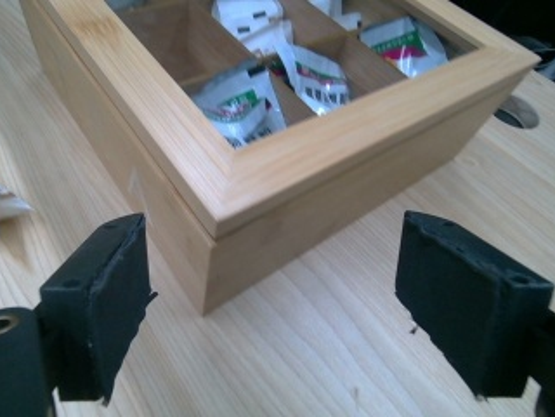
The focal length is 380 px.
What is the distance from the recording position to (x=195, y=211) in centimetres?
13.1

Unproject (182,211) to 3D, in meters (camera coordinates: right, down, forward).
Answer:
(-0.036, 0.001, 0.141)

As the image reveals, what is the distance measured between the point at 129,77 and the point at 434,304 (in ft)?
0.450

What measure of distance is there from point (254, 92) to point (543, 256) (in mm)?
219

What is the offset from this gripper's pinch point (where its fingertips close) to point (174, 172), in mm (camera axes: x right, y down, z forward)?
(-34, -21, 19)

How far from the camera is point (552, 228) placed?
281mm

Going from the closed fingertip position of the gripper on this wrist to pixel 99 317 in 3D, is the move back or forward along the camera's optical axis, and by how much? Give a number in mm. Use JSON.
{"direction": "back", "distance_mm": 50}

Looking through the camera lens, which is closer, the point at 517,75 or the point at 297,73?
the point at 297,73

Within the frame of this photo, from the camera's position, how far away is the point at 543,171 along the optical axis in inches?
12.47

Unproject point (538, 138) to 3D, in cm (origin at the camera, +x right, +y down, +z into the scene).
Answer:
(22.0, -6.0, 34.1)

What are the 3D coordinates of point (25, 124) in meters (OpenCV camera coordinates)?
(-0.170, -0.057, 0.237)

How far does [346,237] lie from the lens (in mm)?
240

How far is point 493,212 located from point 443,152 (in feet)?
0.197

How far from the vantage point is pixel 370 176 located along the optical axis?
0.192 metres

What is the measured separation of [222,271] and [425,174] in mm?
185

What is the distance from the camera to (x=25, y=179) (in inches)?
8.38

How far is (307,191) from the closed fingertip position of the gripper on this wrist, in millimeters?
46

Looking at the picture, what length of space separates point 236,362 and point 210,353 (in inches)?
0.53

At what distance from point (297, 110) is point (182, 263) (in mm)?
93

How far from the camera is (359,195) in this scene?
20.8cm

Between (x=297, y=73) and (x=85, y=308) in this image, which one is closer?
(x=85, y=308)

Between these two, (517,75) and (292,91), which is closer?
(292,91)

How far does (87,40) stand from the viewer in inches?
6.22

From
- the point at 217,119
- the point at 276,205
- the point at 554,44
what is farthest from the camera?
the point at 554,44

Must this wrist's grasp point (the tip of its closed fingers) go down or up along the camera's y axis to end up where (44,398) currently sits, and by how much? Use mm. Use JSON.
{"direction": "down", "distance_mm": 16}

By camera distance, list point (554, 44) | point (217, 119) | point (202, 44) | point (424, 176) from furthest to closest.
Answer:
point (554, 44) > point (424, 176) > point (202, 44) > point (217, 119)

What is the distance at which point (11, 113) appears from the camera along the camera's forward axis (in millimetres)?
239
